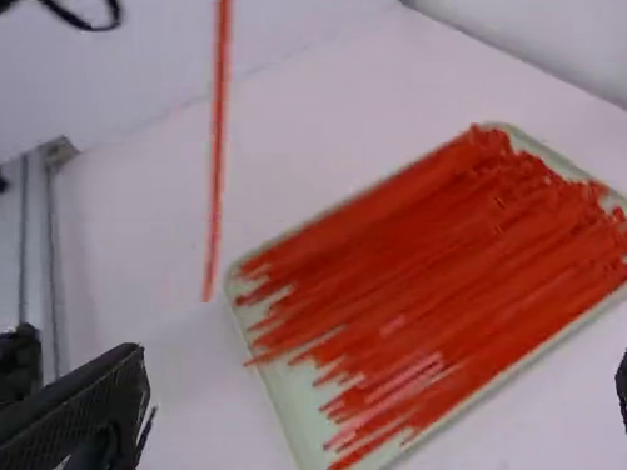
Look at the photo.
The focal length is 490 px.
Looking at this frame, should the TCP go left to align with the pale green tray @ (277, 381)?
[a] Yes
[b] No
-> a
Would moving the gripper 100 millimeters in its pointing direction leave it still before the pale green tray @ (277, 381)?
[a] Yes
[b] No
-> a
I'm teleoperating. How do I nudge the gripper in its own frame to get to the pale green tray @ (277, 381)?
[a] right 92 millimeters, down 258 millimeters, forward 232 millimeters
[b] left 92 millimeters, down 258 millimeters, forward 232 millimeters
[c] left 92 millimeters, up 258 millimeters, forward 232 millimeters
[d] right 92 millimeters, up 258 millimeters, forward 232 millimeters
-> b
